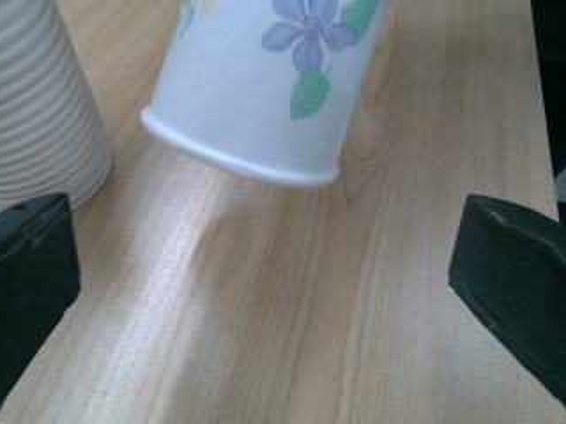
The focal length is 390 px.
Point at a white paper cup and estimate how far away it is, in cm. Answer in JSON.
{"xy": [257, 92], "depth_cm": 10.1}
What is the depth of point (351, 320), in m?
0.16
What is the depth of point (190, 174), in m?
0.20
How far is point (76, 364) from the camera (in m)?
0.15
